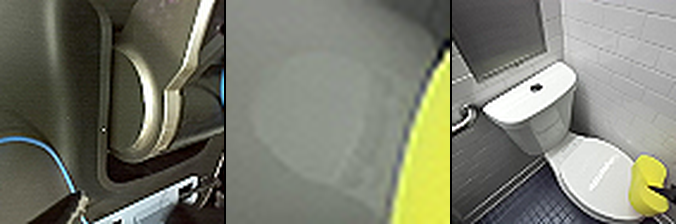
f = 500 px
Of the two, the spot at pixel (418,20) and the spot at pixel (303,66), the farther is the spot at pixel (418,20).
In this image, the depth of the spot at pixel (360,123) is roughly 61 cm.
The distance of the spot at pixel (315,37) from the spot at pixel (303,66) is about 3 cm.
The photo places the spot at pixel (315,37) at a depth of 58 cm.
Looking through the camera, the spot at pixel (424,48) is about 63 cm away.
